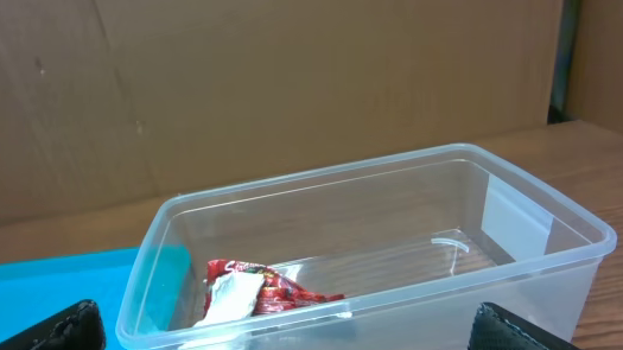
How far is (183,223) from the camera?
0.38 metres

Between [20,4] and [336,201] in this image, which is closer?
[336,201]

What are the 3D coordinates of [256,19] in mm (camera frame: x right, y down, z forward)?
(-78, -220, 543)

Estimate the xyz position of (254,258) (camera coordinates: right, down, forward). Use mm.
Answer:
(-62, 91, 415)

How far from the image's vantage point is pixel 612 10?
1.975 ft

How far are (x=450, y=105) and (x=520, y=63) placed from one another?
0.13 metres

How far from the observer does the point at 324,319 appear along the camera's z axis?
0.765 feet

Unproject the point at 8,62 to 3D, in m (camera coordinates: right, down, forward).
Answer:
(-0.420, -0.157, 0.503)

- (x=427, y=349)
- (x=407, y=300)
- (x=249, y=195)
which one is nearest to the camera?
(x=407, y=300)

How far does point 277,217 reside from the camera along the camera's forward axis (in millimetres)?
401

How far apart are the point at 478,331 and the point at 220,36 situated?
1.754 feet

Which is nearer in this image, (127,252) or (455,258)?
(455,258)

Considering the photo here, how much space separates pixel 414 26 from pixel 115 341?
22.09 inches

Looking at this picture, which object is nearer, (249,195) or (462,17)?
(249,195)

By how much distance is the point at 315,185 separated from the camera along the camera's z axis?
395 millimetres

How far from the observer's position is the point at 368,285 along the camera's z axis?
374 millimetres

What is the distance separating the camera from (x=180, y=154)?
1.966ft

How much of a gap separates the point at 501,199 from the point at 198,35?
43.6cm

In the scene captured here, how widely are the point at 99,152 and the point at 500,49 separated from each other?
2.128ft

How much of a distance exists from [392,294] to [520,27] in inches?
22.09

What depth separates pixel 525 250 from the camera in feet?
1.06

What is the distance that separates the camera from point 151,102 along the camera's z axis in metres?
0.56

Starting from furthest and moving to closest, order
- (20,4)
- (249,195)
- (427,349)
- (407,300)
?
(20,4), (249,195), (427,349), (407,300)
